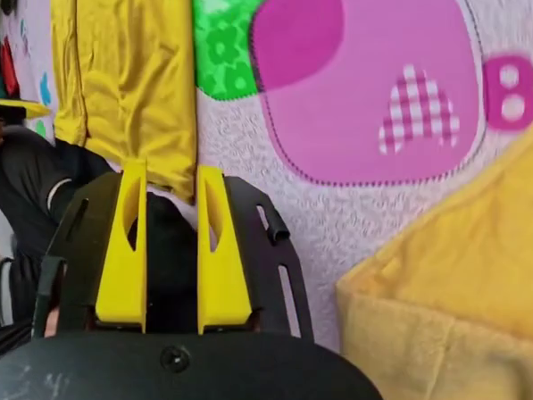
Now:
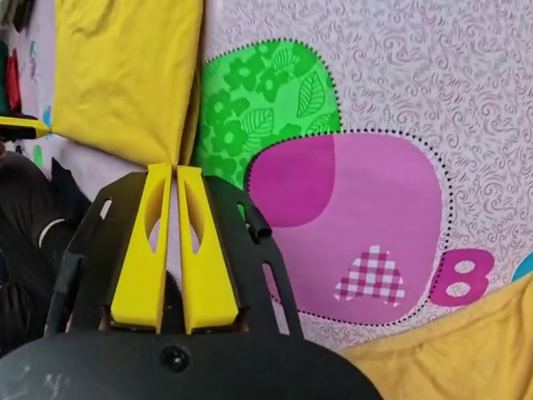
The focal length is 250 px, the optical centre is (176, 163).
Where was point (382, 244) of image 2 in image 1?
[415, 62]
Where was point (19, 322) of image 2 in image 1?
[32, 293]
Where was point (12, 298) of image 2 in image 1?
[23, 270]
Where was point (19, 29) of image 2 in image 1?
[7, 12]
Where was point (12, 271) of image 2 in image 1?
[21, 244]
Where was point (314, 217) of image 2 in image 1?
[334, 54]
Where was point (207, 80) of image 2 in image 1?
out of view
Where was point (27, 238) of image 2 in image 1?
[35, 203]
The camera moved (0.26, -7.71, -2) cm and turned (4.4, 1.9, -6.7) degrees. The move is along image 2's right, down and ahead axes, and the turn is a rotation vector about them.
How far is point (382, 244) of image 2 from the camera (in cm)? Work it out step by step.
Same point in image 1: (415, 62)
Lens distortion: too large to triangulate
Depth by eye ≈ 11.4 cm
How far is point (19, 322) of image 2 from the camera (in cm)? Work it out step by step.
Same point in image 1: (32, 293)
Lens distortion: too large to triangulate
Depth by eye ≈ 37.2 cm
